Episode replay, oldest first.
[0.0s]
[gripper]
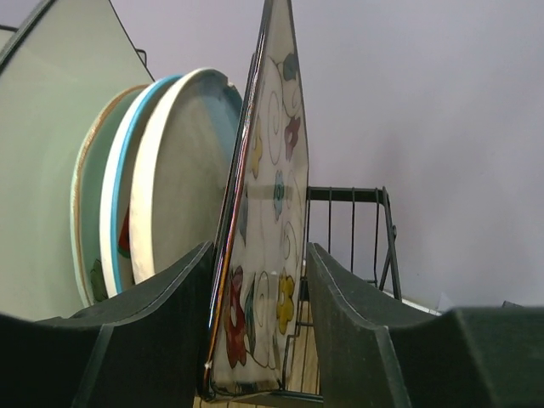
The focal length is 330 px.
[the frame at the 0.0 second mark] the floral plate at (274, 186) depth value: 7.6 inches.
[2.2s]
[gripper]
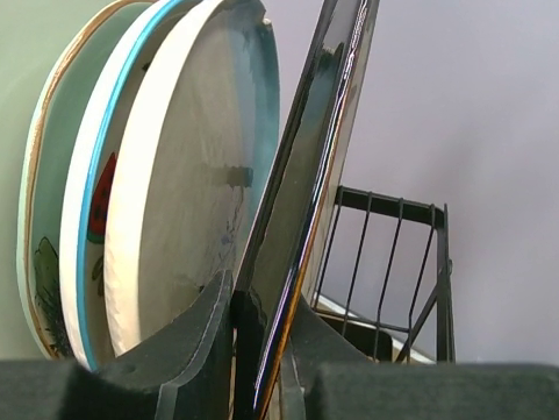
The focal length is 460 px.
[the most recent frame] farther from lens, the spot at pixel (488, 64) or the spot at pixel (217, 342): The spot at pixel (488, 64).
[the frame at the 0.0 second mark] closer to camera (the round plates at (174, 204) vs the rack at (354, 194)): The round plates.
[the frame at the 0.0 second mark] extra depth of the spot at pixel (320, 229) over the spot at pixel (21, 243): 15.0 inches.
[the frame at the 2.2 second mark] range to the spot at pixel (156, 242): 6.1 inches.
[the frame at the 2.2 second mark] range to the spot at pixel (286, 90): 19.3 inches.
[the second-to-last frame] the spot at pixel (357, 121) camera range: 16.7 inches.
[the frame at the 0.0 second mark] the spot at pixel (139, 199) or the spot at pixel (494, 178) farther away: The spot at pixel (494, 178).
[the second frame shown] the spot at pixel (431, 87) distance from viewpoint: 15.9 inches.
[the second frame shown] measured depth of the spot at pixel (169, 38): 6.4 inches.
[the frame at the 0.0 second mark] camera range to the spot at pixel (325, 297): 3.6 inches.
